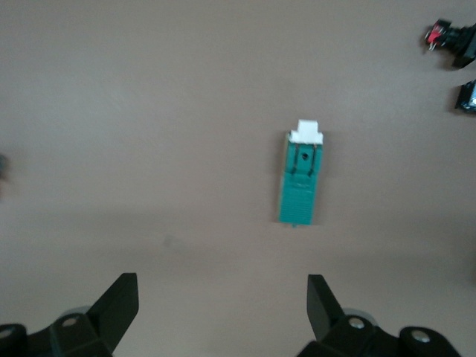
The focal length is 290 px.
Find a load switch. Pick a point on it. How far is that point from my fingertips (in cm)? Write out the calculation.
Where the fingertips would meet: at (222, 290), depth ≈ 16.4 cm
Load switch: at (301, 182), depth ≈ 38.0 cm
Ahead = object depth − fingertip depth = 38.0 − 16.4 = 21.6 cm
Right of the fingertips ≈ 9.1 cm
Down from the fingertips ≈ -6.1 cm
Distance = √(ahead² + right² + down²) = √(21.6² + 9.1² + (-6.1)²) = 24.2 cm
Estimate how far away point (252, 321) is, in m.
0.437
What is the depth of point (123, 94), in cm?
41.8
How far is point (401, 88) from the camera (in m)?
0.389
